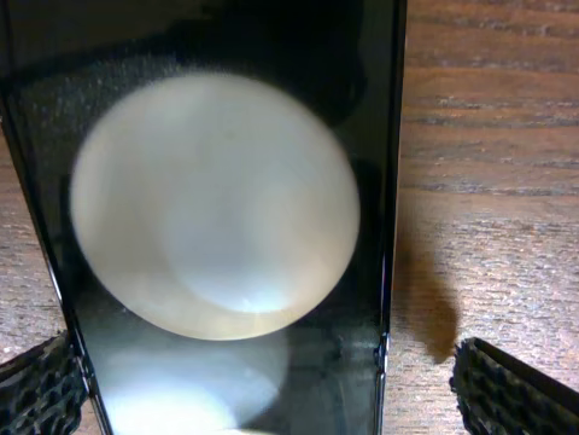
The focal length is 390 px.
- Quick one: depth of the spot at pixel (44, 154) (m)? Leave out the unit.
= 0.072
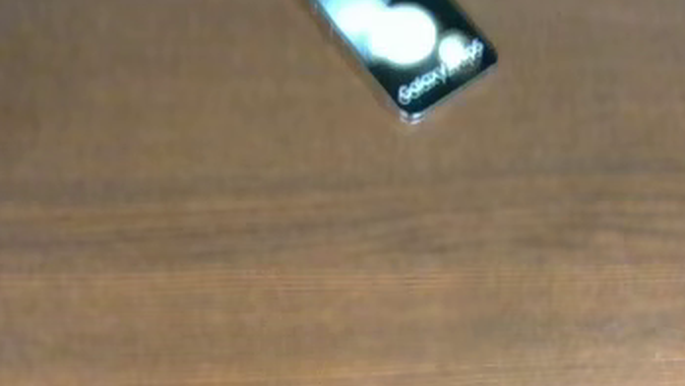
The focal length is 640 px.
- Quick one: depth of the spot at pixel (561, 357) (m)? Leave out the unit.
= 0.313
